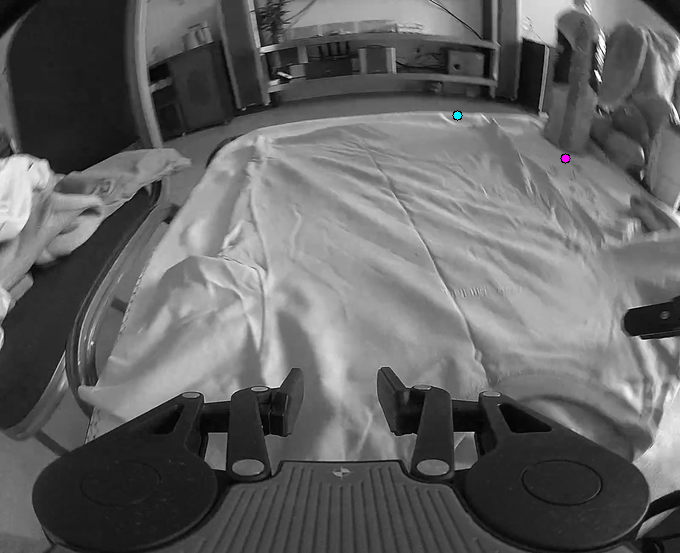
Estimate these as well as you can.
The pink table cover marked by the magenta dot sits 14.0 inches from the camera.
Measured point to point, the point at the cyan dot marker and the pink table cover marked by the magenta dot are 7.8 inches apart.
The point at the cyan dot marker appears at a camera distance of 17.7 inches.
